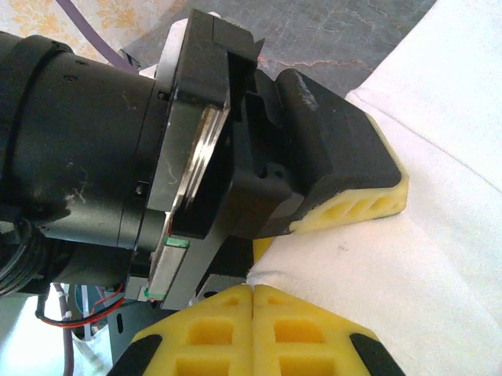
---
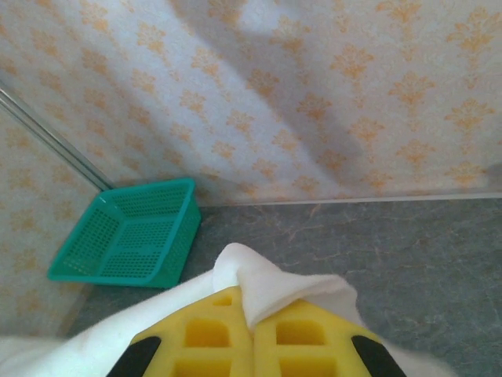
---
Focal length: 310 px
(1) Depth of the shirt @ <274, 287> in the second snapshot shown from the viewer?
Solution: around 8.0cm
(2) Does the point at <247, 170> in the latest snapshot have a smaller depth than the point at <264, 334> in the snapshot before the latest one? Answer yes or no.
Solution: no
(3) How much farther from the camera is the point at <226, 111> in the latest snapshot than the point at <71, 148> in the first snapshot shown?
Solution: 48.5cm
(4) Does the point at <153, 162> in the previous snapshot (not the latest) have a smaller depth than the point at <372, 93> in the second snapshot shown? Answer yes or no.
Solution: yes
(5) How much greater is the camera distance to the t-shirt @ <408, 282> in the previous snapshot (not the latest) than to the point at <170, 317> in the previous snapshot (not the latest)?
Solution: around 7.9cm
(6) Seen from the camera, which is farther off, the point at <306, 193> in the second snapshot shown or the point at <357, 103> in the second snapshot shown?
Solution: the point at <306, 193> in the second snapshot shown
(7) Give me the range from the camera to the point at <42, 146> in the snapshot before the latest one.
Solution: around 7.3cm
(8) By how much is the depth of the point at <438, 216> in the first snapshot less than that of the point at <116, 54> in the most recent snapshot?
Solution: 37.2cm
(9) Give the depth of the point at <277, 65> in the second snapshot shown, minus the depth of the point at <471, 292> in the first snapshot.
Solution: 32.6cm
